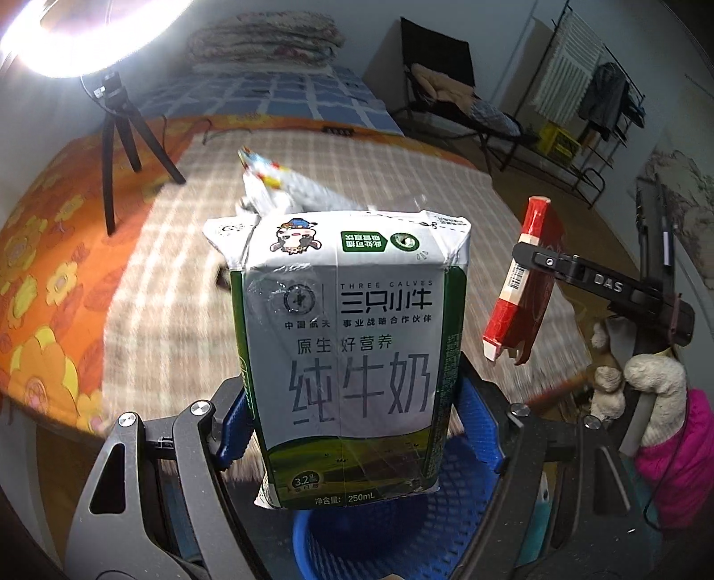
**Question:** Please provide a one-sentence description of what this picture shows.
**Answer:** A gripper holds a milk pouch with Chinese text above a basket beside a cloth-covered surface, while a second gripper on the right, operated by a gloved hand, holds a red and white package.

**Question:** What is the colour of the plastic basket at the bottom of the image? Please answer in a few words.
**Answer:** Bright blue

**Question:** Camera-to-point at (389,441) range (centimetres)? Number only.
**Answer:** 9.1

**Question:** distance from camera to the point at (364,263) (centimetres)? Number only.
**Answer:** 7.9

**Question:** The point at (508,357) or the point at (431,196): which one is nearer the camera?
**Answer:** point at (508,357)

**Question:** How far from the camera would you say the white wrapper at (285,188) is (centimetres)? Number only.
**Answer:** 27.8

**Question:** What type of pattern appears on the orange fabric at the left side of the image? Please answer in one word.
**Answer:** Floral

